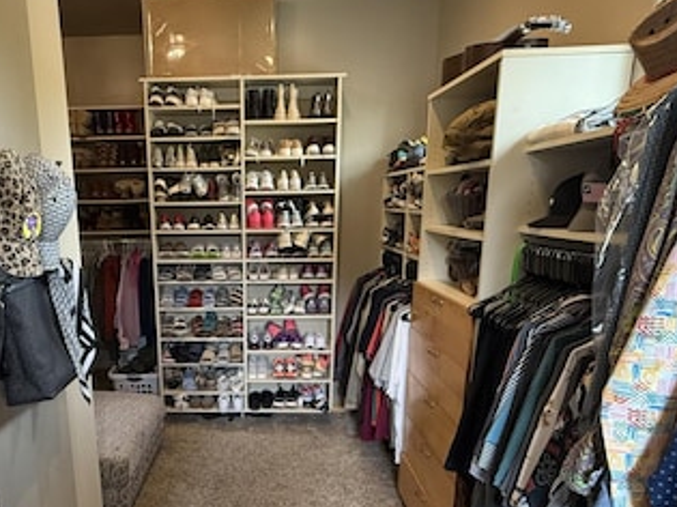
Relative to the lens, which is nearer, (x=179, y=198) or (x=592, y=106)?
(x=592, y=106)

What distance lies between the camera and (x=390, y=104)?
4062 millimetres

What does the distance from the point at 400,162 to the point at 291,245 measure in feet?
2.83

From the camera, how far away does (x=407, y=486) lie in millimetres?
2538

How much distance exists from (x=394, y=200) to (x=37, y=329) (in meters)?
2.62

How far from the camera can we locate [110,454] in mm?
2346

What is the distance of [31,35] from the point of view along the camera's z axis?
1560mm

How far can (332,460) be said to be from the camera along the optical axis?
123 inches

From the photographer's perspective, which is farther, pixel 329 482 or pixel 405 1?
pixel 405 1

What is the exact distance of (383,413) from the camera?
10.1ft

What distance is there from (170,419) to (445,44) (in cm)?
307

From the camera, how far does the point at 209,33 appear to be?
3.60 m

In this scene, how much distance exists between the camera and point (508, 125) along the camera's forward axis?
1.96 meters

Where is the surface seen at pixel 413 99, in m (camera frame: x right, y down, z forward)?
(0.45, -0.98, 4.08)

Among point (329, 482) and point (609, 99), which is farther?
point (329, 482)

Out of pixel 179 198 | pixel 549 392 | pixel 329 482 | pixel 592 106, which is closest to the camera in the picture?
pixel 549 392

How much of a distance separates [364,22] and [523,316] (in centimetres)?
286

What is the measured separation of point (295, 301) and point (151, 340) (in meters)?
1.09

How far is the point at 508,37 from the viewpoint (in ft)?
6.88

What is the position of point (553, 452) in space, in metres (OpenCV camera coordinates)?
(0.48, 0.47, 1.30)

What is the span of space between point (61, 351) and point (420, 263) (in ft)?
5.84

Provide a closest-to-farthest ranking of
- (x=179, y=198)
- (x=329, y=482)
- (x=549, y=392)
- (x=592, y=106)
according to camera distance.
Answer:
(x=549, y=392) → (x=592, y=106) → (x=329, y=482) → (x=179, y=198)

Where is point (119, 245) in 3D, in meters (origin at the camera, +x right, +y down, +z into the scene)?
(-1.61, -0.04, 3.78)
